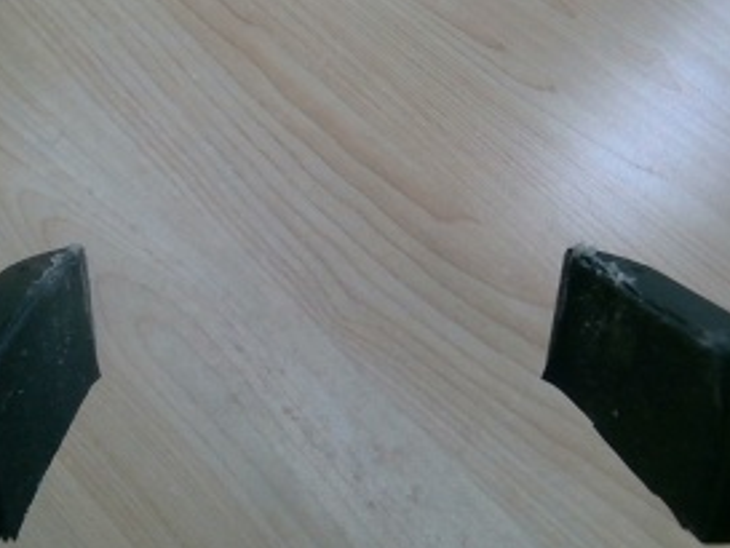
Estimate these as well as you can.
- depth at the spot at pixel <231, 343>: 20 centimeters
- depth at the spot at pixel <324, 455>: 19 centimeters
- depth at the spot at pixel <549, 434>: 22 centimeters
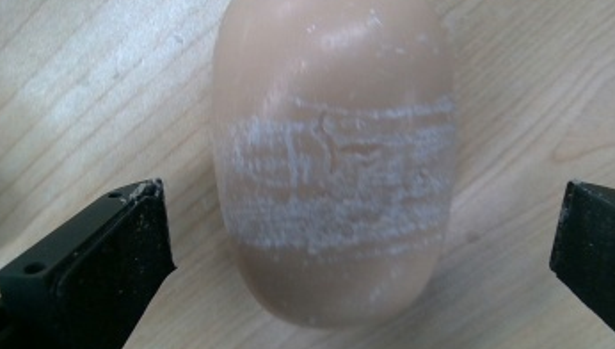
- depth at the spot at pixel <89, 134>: 11 centimeters
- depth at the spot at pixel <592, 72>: 11 centimeters
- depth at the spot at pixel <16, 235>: 11 centimeters
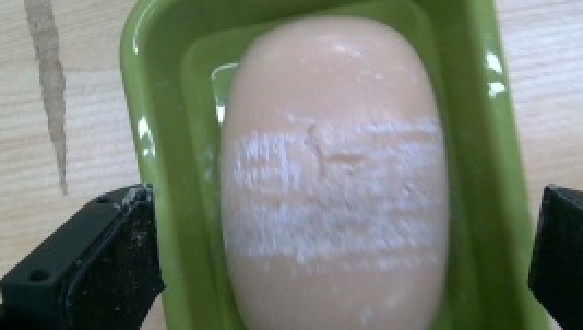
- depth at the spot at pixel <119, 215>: 9 centimeters
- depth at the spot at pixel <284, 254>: 11 centimeters
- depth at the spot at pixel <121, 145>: 16 centimeters
